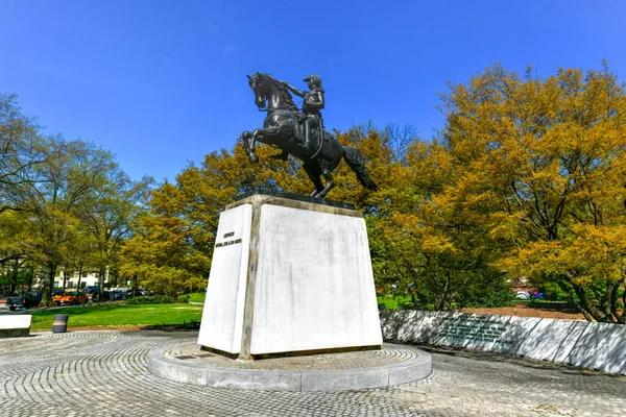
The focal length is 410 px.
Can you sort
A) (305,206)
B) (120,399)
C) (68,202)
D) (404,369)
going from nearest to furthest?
1. (120,399)
2. (404,369)
3. (305,206)
4. (68,202)

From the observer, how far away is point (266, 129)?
945 centimetres

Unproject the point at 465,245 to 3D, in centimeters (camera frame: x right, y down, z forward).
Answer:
(534, 129, 1430)

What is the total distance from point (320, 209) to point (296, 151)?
1.60m

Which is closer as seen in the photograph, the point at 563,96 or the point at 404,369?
the point at 404,369

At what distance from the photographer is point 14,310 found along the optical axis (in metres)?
32.8

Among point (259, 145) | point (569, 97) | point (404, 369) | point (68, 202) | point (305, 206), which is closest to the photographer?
point (404, 369)

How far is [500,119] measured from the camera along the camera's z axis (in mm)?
13234

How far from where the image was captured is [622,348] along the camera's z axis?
9.86 meters

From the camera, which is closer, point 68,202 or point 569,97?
point 569,97

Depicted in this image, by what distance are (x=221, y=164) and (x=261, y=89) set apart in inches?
373

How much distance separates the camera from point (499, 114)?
13.4m

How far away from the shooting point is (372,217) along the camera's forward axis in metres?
17.2

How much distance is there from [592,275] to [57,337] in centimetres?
1707

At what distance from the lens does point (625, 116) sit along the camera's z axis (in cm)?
1203

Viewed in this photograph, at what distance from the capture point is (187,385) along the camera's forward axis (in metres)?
6.77

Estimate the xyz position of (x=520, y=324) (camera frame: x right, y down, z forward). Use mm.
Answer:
(6442, 3619, 12742)

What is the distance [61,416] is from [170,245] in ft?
41.2

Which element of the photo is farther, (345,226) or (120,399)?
(345,226)

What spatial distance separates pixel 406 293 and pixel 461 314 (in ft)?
10.2

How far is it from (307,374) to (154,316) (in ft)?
73.2

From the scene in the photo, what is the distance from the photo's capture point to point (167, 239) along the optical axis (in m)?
17.7

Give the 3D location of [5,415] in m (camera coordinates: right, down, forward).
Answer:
(-3.78, 2.55, 5.04)
